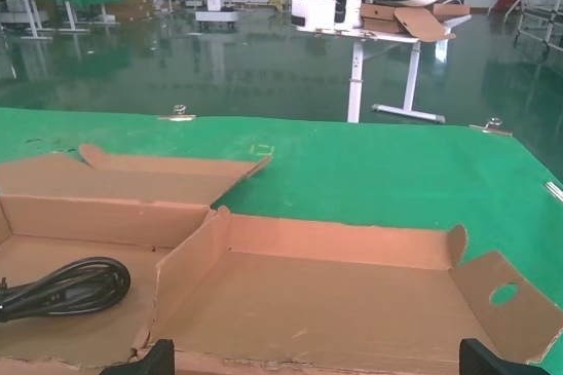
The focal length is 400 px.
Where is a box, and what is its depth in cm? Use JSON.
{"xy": [297, 321], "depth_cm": 30.6}
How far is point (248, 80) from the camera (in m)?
3.376
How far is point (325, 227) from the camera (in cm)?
40.6
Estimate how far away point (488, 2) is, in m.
4.984
